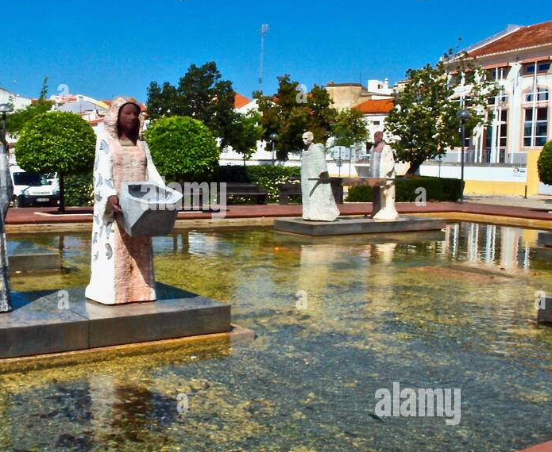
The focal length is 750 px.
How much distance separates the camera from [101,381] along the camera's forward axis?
5332 millimetres

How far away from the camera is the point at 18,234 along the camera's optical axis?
50.0ft

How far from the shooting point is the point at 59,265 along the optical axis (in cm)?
1032

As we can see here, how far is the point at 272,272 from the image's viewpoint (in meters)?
10.9

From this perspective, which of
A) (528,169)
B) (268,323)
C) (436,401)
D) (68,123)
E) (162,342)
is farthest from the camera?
(528,169)

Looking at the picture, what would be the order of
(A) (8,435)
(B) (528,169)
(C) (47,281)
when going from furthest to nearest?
1. (B) (528,169)
2. (C) (47,281)
3. (A) (8,435)

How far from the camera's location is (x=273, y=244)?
14.5m

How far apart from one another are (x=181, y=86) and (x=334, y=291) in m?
48.3

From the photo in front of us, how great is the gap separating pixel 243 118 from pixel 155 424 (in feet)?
158

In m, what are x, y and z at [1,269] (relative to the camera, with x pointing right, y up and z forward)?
(-2.21, -0.35, 5.85)

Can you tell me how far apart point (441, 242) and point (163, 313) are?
1055cm

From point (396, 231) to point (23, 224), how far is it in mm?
8326

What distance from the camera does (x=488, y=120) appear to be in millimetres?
36260

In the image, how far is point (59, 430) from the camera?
4356 mm

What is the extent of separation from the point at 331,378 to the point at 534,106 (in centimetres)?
3944

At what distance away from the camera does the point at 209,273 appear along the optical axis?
1056 centimetres

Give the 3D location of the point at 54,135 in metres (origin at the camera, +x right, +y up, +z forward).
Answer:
(-5.37, 2.20, 17.75)

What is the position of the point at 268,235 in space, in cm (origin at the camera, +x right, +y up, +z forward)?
(-18, -21, 1610)

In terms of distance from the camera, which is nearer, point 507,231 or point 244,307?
point 244,307

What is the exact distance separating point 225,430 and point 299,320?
3254 millimetres

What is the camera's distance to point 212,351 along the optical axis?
631 cm

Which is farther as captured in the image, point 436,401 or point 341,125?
point 341,125

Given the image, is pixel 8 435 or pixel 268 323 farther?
pixel 268 323
